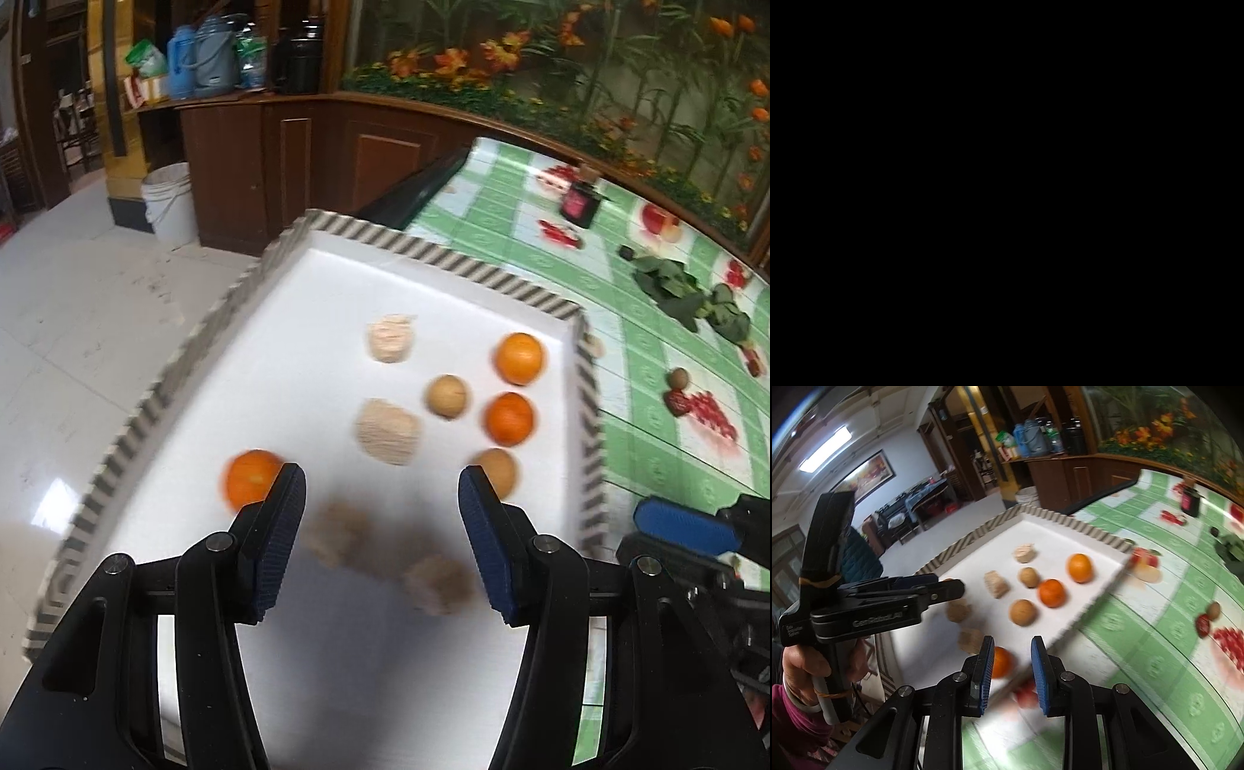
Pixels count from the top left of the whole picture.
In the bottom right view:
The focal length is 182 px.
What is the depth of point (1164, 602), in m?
0.15
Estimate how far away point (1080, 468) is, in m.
1.03
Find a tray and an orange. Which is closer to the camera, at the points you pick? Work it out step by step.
Tray: pixel (1096, 560), depth ≈ 22.3 cm
Orange: pixel (1002, 662), depth ≈ 15.1 cm
Compare the depths: 15.1 < 22.3
Closer to the camera: orange
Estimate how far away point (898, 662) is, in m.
0.21
